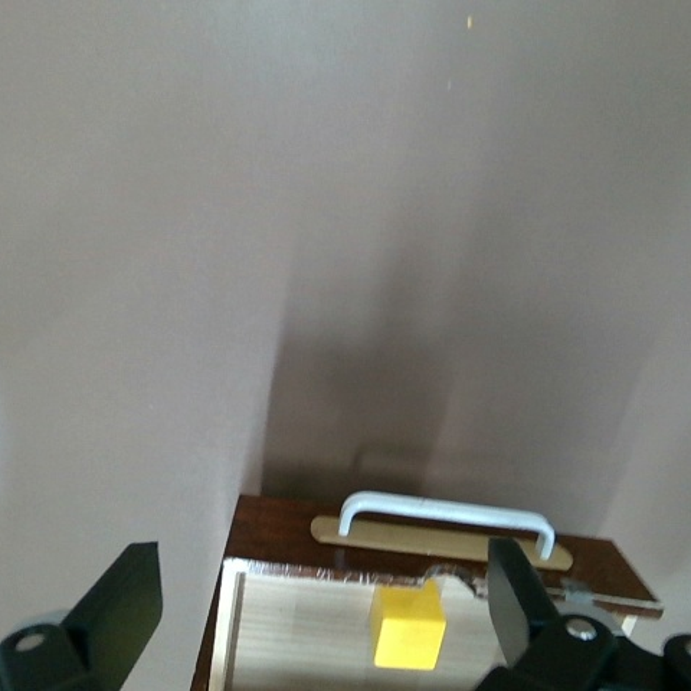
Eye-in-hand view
Q1. How far are the pincers' tips from the handle located at (413, 507) in cm?
A1. Around 25.6 cm.

Q2. How far forward until the jaws are level with the yellow block in cm?
A2. Around 23.7 cm.

Q3. what's the in-plane offset to the yellow block from the tool tip's line
Measure in cm.
A3. 4.8 cm to the right, then 17.4 cm down.

